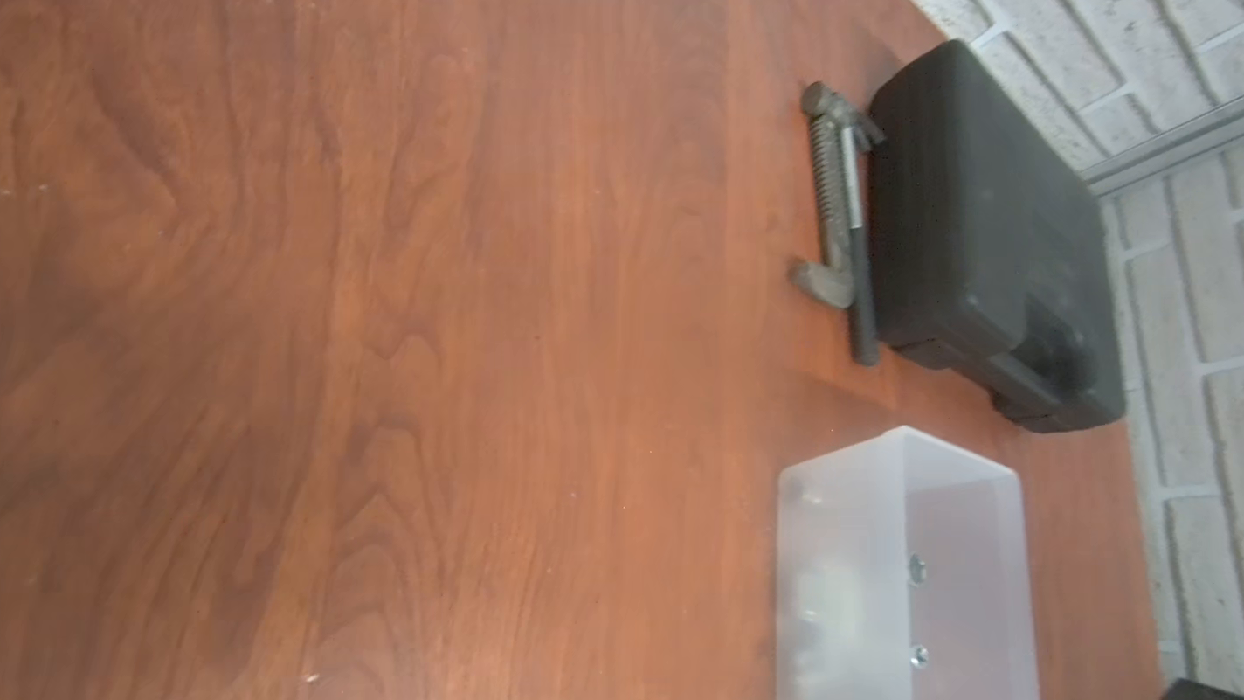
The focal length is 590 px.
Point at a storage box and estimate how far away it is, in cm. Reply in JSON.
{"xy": [904, 670], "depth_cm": 22.6}
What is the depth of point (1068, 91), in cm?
62.7
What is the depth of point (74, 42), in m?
0.170
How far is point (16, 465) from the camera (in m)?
0.149
